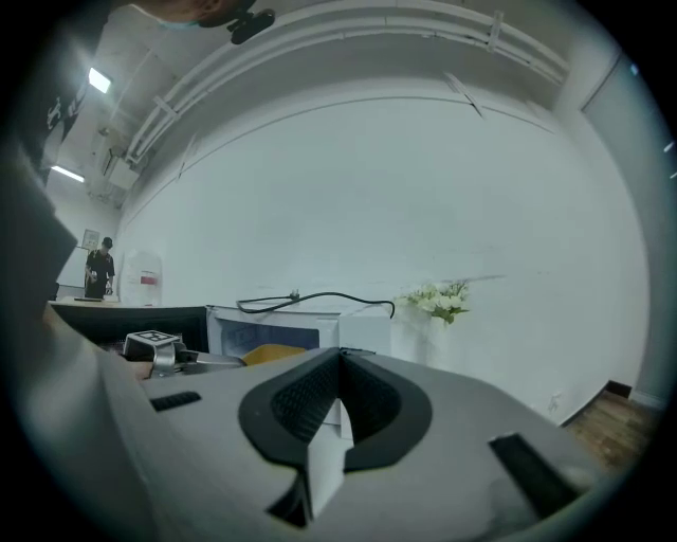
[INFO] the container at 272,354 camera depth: 30 cm
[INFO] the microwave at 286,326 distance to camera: 30 cm
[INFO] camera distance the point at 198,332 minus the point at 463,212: -26 cm
